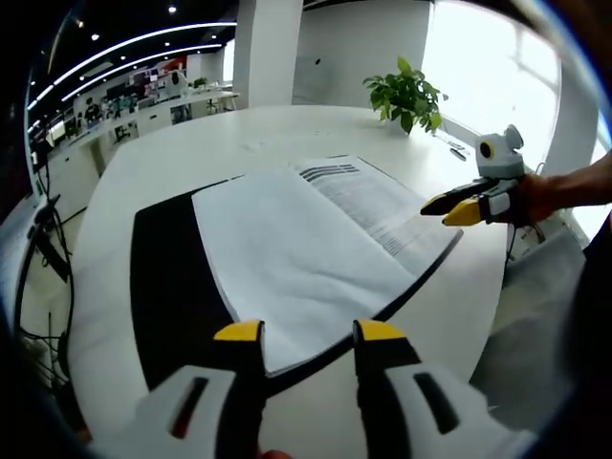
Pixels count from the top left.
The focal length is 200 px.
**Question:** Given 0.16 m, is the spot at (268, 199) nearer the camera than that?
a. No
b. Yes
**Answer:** a

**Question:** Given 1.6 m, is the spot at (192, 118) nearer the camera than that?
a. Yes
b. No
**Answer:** b

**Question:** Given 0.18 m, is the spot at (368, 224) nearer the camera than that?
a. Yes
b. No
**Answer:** b

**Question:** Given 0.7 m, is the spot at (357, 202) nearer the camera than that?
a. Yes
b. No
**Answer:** a

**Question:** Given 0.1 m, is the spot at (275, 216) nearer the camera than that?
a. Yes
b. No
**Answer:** b

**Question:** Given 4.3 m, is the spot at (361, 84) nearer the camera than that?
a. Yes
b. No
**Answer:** a

